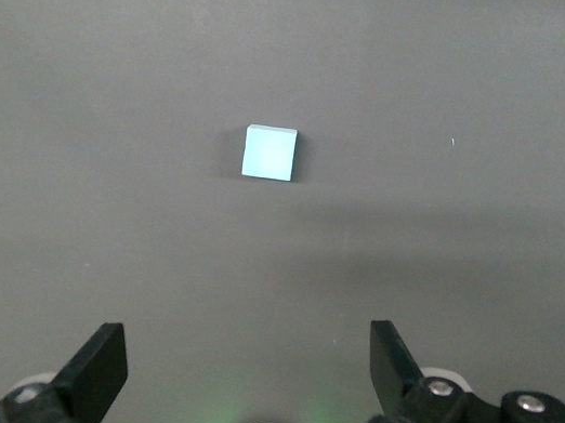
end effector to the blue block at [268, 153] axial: 352 millimetres
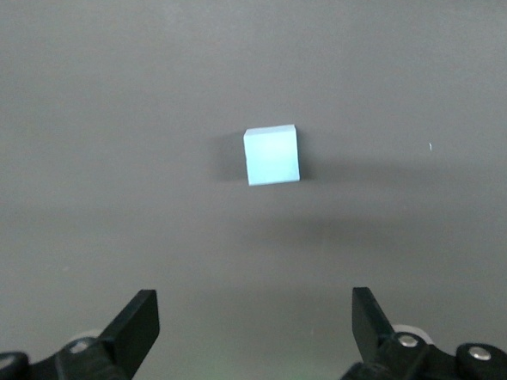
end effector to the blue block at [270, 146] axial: 219 millimetres
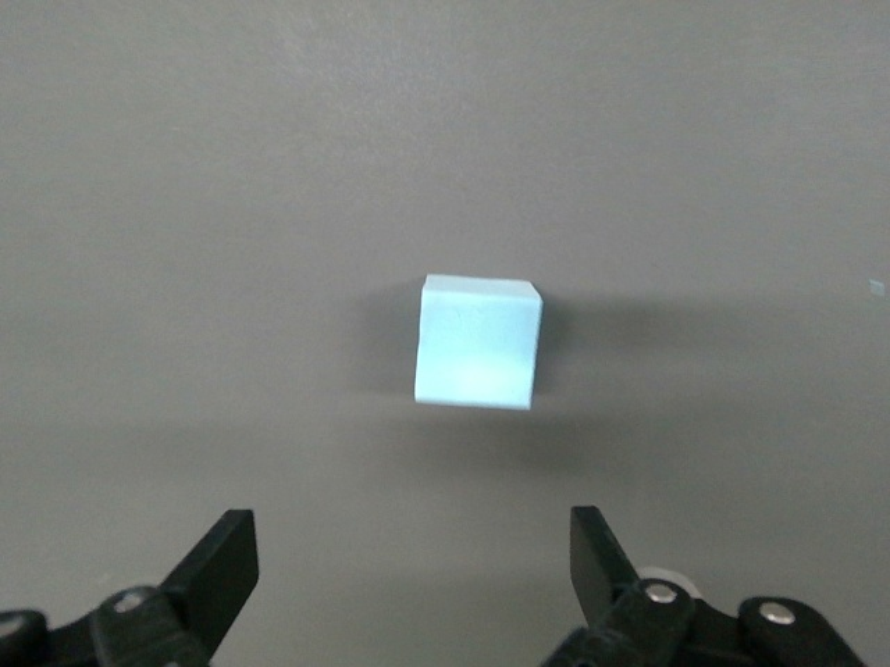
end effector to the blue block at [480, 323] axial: 99 millimetres
